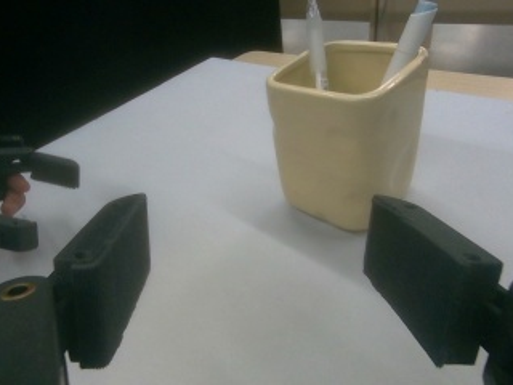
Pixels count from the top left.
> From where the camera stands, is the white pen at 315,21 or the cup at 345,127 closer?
That would be the cup.
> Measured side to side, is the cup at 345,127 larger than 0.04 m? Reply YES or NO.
YES
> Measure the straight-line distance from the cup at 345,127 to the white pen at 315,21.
Roughly 9.3 cm.
